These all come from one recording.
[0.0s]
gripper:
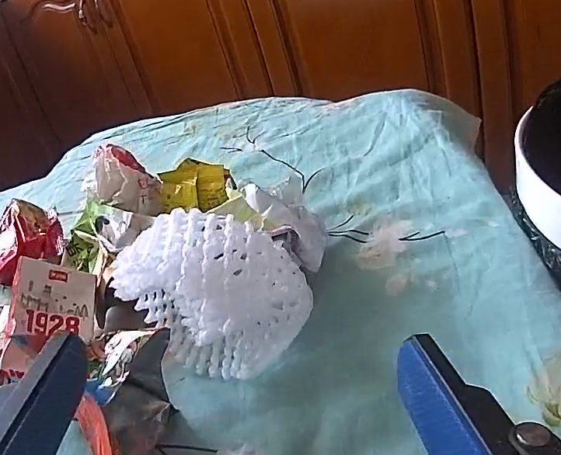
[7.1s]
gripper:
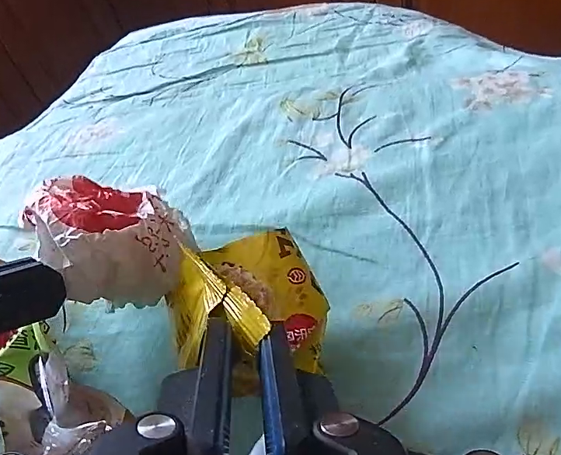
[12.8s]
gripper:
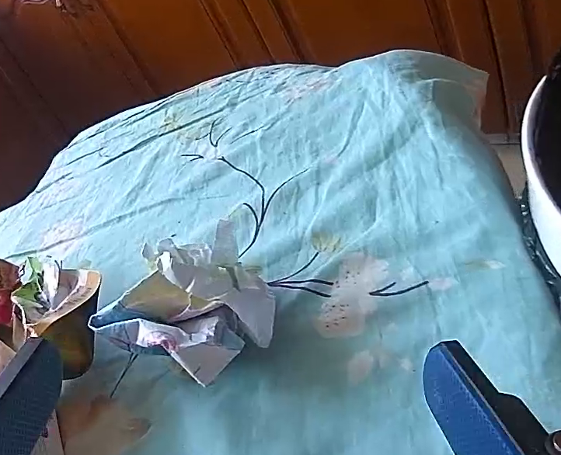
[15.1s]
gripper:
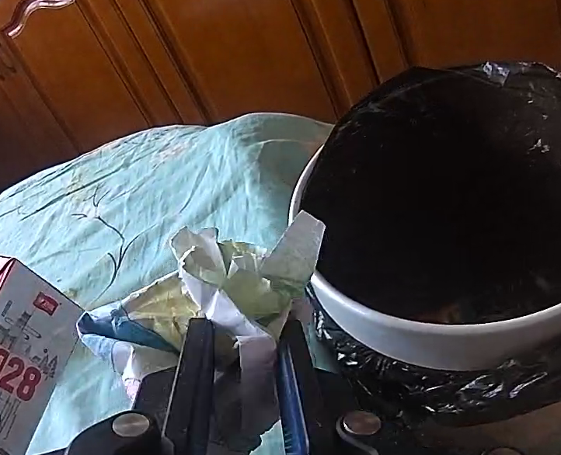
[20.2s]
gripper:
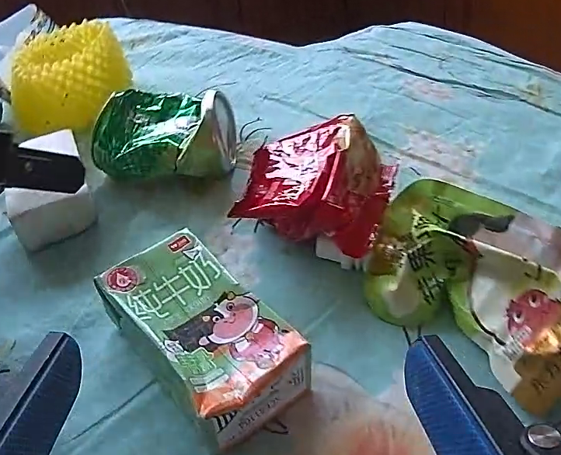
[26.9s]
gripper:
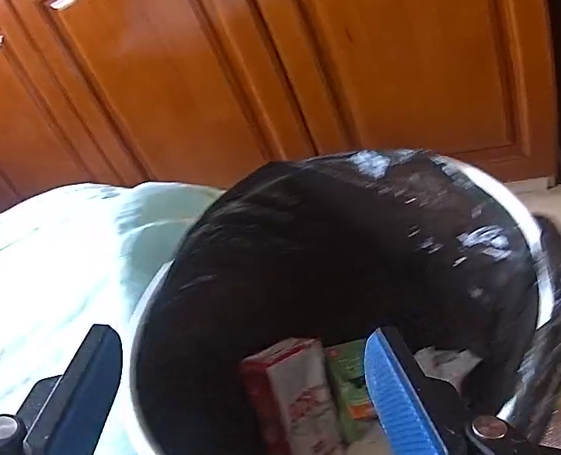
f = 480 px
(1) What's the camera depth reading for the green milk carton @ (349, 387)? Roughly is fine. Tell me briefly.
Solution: It's about 0.33 m away.
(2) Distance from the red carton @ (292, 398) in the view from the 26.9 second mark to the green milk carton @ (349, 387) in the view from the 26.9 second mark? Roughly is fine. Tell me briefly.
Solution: I'd say 0.05 m.
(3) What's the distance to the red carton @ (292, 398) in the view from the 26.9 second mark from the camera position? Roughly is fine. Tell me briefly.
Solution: The red carton @ (292, 398) in the view from the 26.9 second mark sits about 0.30 m away.
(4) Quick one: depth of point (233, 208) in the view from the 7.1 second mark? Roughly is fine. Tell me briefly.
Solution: 0.23 m, roughly.
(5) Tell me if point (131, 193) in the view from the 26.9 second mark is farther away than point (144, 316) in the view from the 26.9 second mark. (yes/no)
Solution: Yes
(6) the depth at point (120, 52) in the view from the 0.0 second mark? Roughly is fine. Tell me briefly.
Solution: Maybe 1.17 m.
